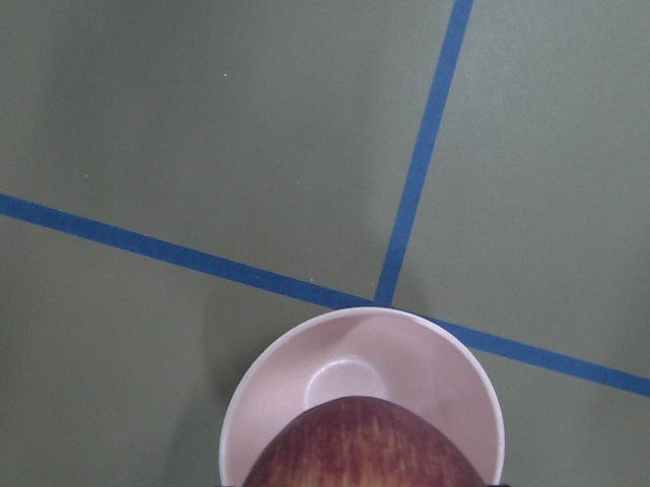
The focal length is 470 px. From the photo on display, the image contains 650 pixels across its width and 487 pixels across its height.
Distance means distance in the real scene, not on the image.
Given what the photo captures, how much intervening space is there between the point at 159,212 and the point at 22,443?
0.457 ft

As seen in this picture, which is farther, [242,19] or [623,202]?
[623,202]

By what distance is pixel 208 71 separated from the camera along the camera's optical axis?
24.4cm

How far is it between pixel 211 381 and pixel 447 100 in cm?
19.7

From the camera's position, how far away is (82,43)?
0.782 ft

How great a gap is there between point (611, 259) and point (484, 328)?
0.08 m

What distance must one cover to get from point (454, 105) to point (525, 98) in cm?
4.0

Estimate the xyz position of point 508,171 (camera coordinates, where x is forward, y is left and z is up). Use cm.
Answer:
(25.9, -10.1, 4.0)

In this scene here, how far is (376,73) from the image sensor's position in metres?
0.25

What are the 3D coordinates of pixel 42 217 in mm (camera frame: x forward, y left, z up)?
(239, 144, 14)

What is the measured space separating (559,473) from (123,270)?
26.7cm

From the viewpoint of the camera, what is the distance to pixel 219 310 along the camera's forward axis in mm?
249

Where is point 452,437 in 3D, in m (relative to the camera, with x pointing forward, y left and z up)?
(0.230, -0.062, -0.094)

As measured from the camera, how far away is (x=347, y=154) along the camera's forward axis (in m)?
0.25

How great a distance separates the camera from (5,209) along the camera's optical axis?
0.779 ft

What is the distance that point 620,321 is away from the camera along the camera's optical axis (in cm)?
26.8

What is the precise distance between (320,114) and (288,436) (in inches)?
6.30

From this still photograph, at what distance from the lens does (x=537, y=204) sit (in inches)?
10.28

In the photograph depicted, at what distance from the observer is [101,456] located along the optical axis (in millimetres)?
246

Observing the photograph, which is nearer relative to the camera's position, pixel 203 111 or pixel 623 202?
pixel 203 111

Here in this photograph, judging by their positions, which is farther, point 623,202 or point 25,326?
point 623,202
